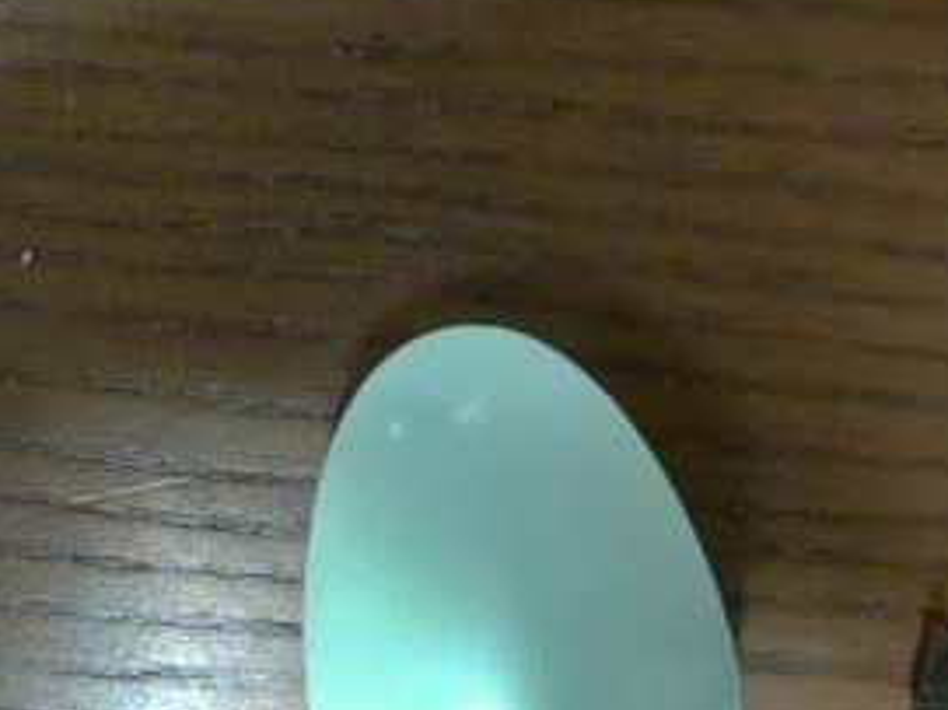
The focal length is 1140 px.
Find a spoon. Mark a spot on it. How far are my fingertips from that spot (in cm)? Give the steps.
Where the fingertips would meet: pixel (372, 709), depth ≈ 9.5 cm
Spoon: pixel (519, 645), depth ≈ 8.7 cm
Forward = object depth − fingertip depth = 8.7 − 9.5 = -0.8 cm
Right of the fingertips ≈ 1.1 cm
Down from the fingertips ≈ -0.8 cm
Straight-line distance = √(forward² + right² + down²) = √((-0.8)² + 1.1² + (-0.8)²) = 1.6 cm
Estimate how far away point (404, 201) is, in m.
0.086
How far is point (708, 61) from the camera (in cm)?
8.3
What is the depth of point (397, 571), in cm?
8.8
